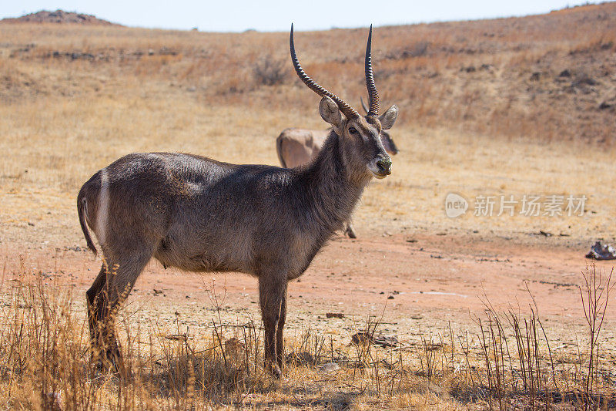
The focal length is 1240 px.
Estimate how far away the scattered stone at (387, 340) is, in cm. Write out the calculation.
Edge pixels: (374, 341), (398, 341)
Actual size: about 23.9 cm
Size in pixels = 398 - 374 = 24 px
Depth = focal length * actual size / size in pixels = 1240 * 23.9 / 24 = 1234.8 cm
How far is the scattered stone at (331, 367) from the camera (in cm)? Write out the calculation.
Edge pixels: (320, 368), (339, 366)
Actual size: about 16.7 cm
Size in pixels = sqrt((339 - 320)^2 + (368 - 366)^2) = 19 px
Depth = focal length * actual size / size in pixels = 1240 * 16.7 / 19 = 1089.9 cm
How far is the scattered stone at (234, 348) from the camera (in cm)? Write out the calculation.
Edge pixels: (234, 337), (234, 359)
Actual size: about 18.3 cm
Size in pixels = 359 - 337 = 22 px
Depth = focal length * actual size / size in pixels = 1240 * 18.3 / 22 = 1031.5 cm
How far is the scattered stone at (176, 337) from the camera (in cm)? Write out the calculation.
Edge pixels: (164, 337), (192, 337)
Actual size: about 25.0 cm
Size in pixels = 192 - 164 = 28 px
Depth = focal length * actual size / size in pixels = 1240 * 25.0 / 28 = 1107.1 cm
